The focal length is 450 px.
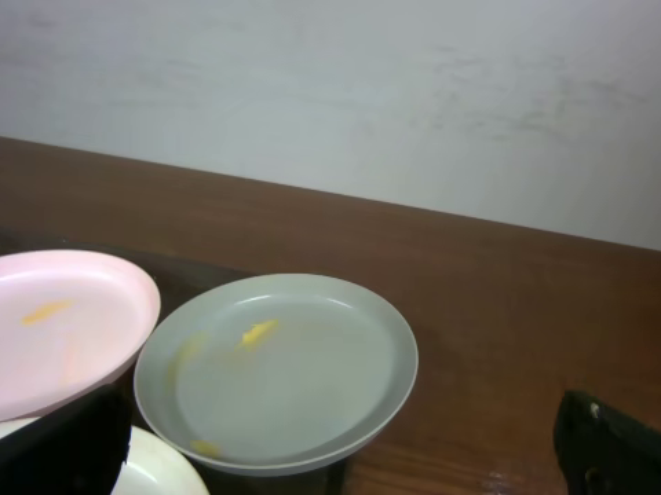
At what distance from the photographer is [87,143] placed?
67.6cm

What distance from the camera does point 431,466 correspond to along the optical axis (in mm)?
274

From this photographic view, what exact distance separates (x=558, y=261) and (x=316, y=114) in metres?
0.36

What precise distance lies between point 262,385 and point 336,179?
37.5 cm

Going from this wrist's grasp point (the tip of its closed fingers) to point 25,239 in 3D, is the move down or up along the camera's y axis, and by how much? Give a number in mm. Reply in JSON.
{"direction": "up", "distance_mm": 42}

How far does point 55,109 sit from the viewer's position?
0.66 m

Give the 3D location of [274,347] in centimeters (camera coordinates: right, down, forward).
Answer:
(-4.2, 7.6, 34.3)

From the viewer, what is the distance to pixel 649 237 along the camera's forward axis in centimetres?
58.2

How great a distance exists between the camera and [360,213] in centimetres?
58.8

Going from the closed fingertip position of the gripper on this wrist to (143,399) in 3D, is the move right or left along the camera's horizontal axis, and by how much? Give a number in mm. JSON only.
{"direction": "left", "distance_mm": 115}

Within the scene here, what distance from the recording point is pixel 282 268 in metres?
0.46

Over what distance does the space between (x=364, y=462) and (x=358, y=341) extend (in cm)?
9.5

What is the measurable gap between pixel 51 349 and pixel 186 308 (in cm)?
9.6

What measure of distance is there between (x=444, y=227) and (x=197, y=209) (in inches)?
12.31

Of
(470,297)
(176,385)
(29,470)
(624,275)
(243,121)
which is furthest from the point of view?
(243,121)

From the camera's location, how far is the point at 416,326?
395 mm

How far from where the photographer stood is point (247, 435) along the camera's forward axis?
0.28 m

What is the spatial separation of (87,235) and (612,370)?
51.6 cm

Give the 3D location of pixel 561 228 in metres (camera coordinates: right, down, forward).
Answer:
(0.316, -0.025, 0.601)

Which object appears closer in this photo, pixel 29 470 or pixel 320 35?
pixel 29 470

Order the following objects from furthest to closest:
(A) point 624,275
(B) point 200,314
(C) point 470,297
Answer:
(A) point 624,275
(C) point 470,297
(B) point 200,314

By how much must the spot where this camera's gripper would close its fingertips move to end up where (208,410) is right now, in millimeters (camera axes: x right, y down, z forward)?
(-81, 71, 196)

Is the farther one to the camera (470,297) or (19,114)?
(19,114)

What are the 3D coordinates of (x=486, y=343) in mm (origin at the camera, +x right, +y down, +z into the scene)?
(136, 83, 383)

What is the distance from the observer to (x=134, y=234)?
48.5cm

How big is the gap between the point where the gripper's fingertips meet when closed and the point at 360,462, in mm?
203

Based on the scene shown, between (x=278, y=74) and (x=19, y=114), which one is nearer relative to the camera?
(x=278, y=74)
